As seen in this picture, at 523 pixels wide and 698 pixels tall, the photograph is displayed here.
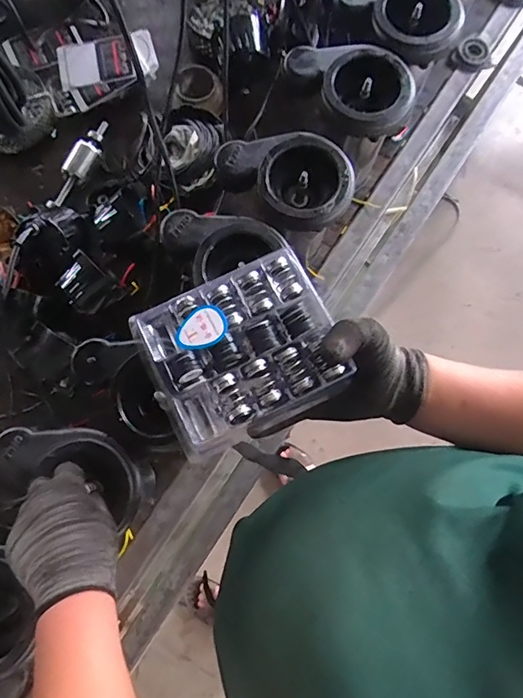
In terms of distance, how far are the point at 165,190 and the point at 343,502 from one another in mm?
499

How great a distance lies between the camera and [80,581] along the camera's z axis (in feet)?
1.283

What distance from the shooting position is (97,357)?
53.2cm

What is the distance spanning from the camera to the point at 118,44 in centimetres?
75.6

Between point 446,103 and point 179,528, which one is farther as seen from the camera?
point 179,528

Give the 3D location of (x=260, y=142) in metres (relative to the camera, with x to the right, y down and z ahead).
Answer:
(-0.002, -0.256, 0.589)

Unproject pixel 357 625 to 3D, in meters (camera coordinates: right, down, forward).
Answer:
(0.056, 0.162, 0.279)

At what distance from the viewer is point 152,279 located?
0.681 meters

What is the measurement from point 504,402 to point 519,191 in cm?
163.2

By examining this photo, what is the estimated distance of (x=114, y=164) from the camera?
773 millimetres

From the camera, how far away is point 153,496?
0.665 meters

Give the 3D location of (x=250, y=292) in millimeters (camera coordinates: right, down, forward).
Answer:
(-10, -51, 431)

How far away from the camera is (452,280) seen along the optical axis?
5.273ft

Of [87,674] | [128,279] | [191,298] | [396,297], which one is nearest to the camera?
[87,674]

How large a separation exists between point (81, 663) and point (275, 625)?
147 mm

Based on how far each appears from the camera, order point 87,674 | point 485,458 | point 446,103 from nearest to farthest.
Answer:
point 87,674, point 485,458, point 446,103

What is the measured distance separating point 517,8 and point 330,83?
56.3 cm

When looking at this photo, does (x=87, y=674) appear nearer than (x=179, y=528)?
Yes

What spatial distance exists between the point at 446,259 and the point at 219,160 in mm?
1249

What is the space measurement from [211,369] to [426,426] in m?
0.220

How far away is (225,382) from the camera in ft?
1.332

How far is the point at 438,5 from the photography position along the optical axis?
0.636m
